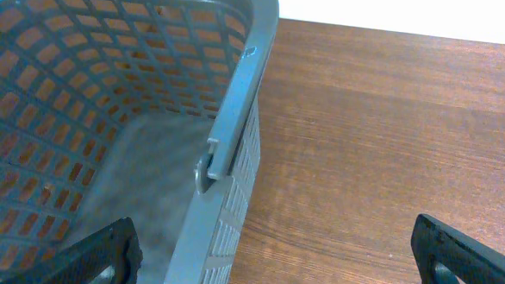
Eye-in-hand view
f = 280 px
what in-plane offset gets the end effector aligned with the grey lattice plastic basket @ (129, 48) in the wrist cam view
[centimeters] left: 18.1, up: 1.4
How far is the grey lattice plastic basket from me, looking through this camera, in centimeters? Digits only. 34.3
